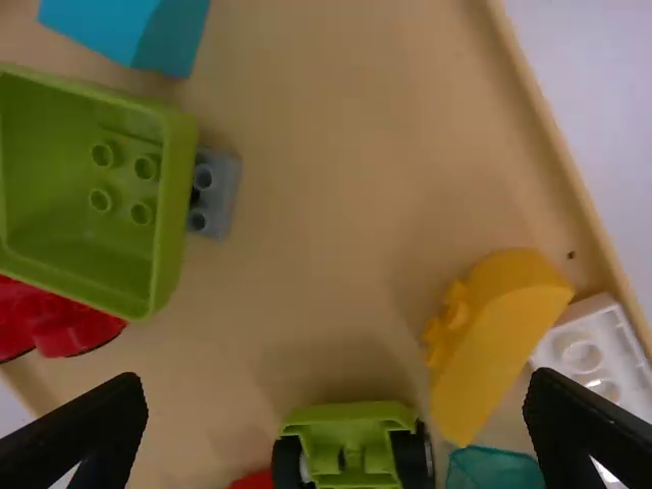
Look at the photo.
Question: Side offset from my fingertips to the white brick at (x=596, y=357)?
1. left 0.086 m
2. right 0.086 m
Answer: 2

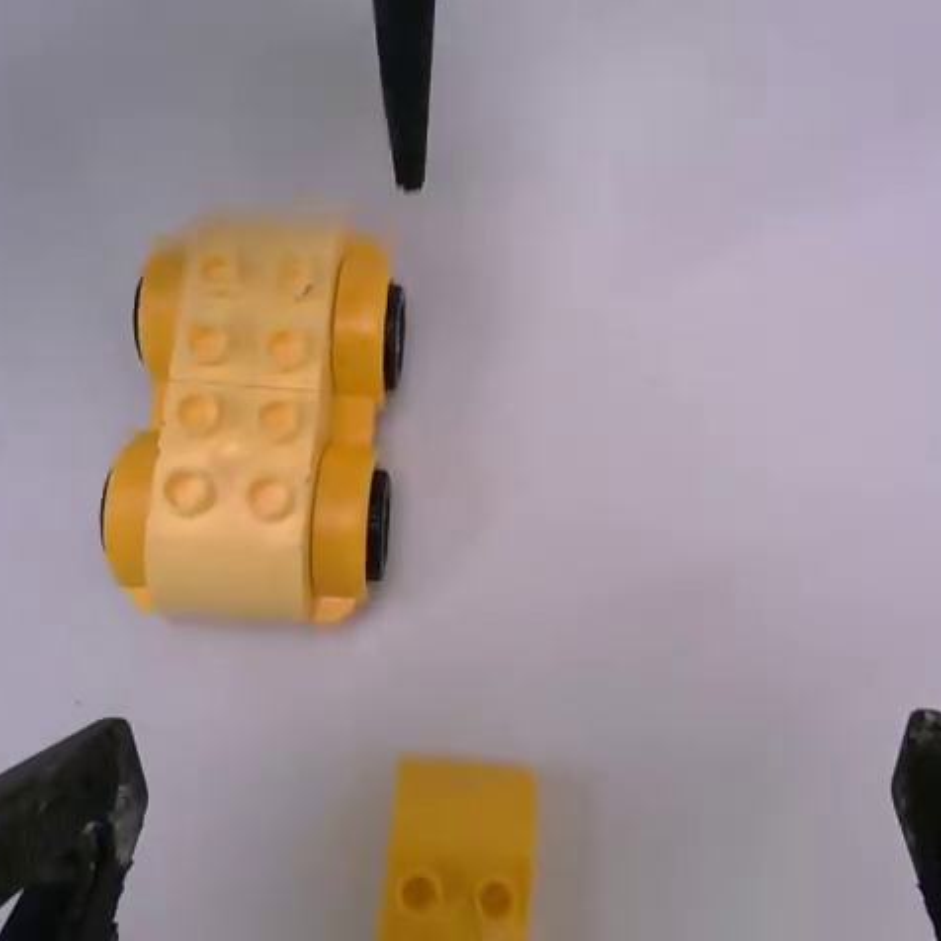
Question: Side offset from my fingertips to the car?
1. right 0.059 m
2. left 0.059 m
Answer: 2

